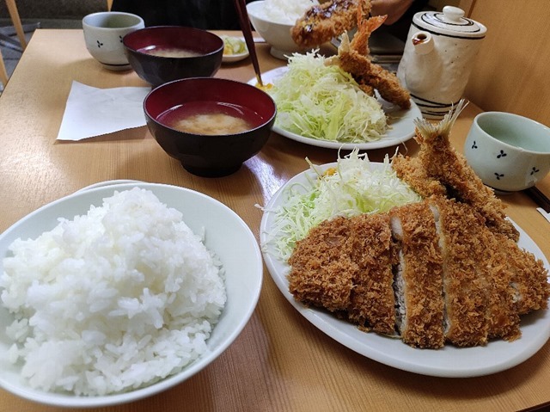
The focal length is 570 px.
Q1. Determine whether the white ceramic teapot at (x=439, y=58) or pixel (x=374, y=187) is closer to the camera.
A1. Pixel (x=374, y=187)

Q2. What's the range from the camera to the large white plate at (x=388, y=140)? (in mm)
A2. 646 mm

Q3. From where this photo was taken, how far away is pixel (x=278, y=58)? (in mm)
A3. 887 mm

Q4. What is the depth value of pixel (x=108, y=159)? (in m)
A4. 0.595 m

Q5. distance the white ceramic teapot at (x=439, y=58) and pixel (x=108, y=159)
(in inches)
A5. 16.4 in

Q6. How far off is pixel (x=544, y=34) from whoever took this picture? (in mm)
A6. 711 mm

